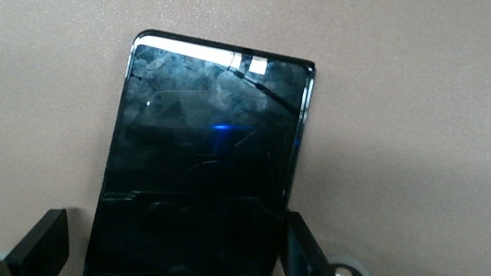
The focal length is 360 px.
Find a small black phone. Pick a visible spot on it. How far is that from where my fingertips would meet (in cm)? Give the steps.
Where the fingertips would meet: pixel (176, 220), depth ≈ 16.4 cm
Small black phone: pixel (213, 112), depth ≈ 13.7 cm
Forward = object depth - fingertip depth = 13.7 - 16.4 = -2.7 cm
Right of the fingertips ≈ 1.6 cm
Down from the fingertips ≈ -5.1 cm
Straight-line distance = sqrt(forward^2 + right^2 + down^2) = sqrt((-2.7)^2 + 1.6^2 + (-5.1)^2) = 6.0 cm
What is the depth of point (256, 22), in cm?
14.8
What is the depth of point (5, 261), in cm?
11.4
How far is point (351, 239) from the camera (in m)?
0.143
